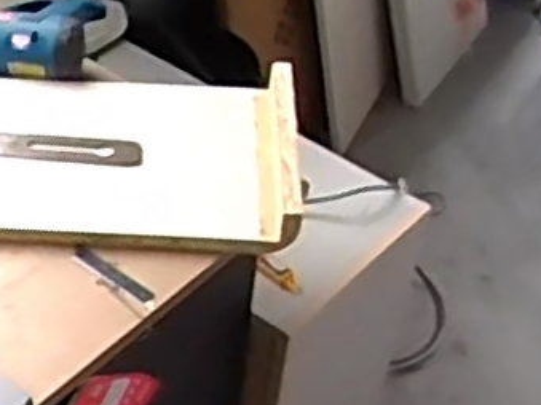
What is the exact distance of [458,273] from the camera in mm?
1971

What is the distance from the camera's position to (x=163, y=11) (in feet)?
6.371

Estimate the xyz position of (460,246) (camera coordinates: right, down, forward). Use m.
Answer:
(0.355, 0.084, 2.070)

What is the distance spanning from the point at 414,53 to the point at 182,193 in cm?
138.6

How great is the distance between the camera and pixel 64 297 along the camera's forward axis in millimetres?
950

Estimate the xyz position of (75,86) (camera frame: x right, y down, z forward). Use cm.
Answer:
(-21.2, -12.6, 113.8)

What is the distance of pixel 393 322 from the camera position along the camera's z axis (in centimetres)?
172.4

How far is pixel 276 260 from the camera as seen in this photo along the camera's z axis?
1.254 metres

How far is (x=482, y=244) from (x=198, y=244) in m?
1.148

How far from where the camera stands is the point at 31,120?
109.6cm

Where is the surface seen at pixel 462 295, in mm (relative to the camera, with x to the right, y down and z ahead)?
(341, 170, 1972)

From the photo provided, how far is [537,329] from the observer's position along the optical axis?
76.61 inches

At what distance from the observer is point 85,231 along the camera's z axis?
3.284ft

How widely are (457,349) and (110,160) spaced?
3.415ft

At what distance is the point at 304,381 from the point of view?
5.371 feet

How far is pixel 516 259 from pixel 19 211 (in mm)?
1225
